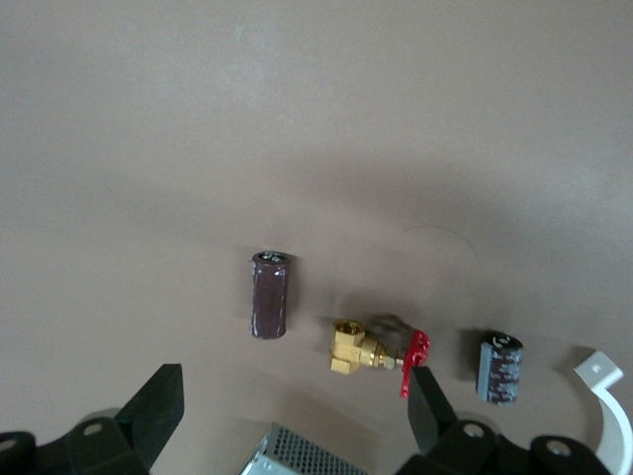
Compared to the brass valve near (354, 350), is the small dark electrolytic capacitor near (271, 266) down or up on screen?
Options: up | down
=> up
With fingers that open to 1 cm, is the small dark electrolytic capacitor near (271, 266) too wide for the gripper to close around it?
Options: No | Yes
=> Yes
